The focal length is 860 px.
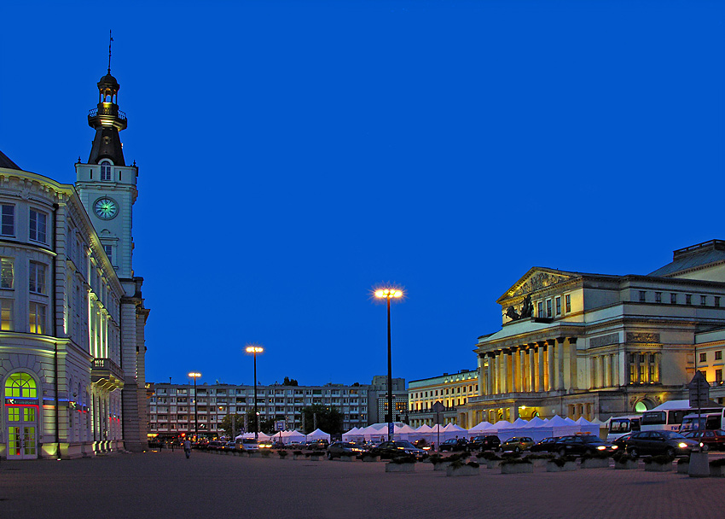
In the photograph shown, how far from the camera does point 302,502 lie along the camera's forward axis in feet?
71.7

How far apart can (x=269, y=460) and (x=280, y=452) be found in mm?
3904

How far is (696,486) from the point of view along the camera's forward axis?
1037 inches

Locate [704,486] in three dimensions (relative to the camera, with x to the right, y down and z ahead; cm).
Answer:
(1026, 683, 2584)

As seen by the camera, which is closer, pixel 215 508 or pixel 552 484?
pixel 215 508

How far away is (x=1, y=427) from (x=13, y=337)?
5031mm

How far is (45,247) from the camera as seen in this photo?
5156 centimetres

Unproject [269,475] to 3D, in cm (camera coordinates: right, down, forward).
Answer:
(-389, 901, 3588)

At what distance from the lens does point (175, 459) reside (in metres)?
63.4

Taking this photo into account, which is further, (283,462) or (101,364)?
(101,364)

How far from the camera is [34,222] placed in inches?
2012

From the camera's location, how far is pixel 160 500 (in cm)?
2244

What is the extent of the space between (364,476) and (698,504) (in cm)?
1644

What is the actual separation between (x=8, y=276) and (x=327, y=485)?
94.4ft

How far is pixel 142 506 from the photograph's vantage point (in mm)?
20547

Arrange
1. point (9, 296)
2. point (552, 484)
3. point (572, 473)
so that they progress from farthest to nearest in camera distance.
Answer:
1. point (9, 296)
2. point (572, 473)
3. point (552, 484)

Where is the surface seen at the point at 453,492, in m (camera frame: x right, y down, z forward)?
(2.66, 6.82, 25.25)

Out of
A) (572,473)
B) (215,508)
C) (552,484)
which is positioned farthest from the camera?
(572,473)

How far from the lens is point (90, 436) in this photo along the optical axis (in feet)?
213

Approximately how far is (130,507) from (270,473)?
1842 cm

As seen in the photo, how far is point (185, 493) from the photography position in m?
25.0

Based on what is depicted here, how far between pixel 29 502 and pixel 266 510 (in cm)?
631

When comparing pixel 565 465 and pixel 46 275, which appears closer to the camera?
pixel 565 465
